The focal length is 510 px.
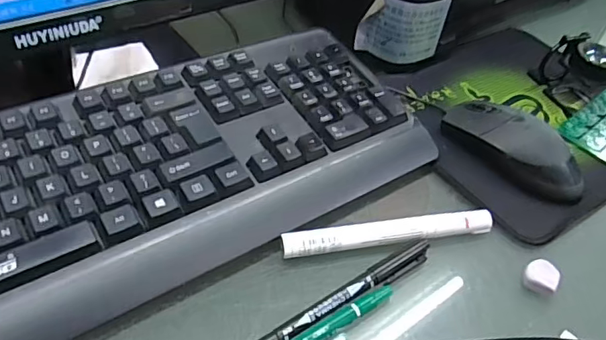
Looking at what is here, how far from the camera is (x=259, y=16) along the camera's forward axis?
52.3cm

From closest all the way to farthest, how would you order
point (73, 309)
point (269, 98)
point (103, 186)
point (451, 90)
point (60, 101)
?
point (73, 309) < point (103, 186) < point (60, 101) < point (269, 98) < point (451, 90)

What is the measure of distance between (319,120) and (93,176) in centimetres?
15.6

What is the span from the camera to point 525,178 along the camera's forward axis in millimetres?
379

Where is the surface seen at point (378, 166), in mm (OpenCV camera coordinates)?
(55, -3, 371)

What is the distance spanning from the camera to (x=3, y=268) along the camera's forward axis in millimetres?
267

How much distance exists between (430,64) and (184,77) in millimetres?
245

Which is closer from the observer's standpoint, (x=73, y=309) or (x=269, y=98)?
(x=73, y=309)

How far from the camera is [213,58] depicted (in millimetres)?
397

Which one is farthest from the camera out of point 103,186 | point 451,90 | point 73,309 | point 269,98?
point 451,90

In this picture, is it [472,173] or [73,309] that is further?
[472,173]

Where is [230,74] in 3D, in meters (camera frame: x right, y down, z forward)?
(-0.055, -0.073, 0.387)

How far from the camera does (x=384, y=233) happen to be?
332mm

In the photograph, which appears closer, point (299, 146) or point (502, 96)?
point (299, 146)

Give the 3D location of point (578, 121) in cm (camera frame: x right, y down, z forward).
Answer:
(24.5, -4.4, 45.1)

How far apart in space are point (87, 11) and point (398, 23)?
250 mm

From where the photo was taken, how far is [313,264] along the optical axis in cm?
32.1

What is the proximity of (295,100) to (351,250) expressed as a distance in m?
0.12

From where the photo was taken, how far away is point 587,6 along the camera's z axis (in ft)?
2.11

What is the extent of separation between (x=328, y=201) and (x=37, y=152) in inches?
7.26

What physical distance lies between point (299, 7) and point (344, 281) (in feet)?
1.11

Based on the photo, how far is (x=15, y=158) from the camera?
31.0 centimetres

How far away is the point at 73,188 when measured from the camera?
0.995 feet
